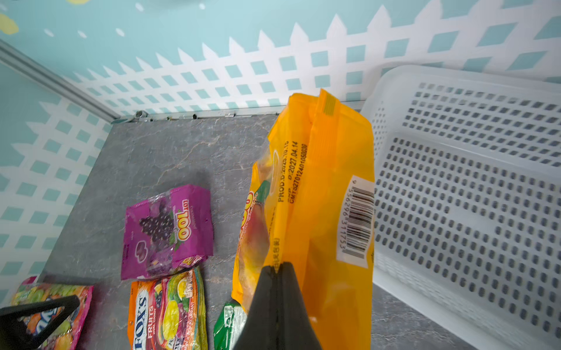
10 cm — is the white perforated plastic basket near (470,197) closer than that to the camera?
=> No
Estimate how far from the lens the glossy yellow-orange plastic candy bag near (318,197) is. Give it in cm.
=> Approximately 10.3 cm
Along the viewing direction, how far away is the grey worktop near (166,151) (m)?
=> Approximately 0.525 m
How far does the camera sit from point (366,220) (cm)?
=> Approximately 11.0 cm
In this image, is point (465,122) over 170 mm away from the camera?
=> Yes
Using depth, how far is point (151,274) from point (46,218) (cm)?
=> Approximately 47.7 cm
